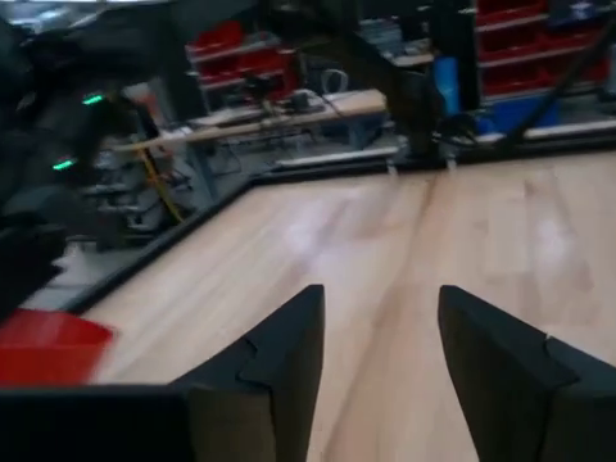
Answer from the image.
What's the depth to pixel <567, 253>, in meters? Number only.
0.407
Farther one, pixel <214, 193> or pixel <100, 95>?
pixel <214, 193>
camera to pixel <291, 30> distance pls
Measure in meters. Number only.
0.507
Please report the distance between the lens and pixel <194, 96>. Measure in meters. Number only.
5.349
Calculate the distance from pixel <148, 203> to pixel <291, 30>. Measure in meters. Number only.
3.056
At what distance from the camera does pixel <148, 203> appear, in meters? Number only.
3.317
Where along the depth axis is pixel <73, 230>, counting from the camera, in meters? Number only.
0.267
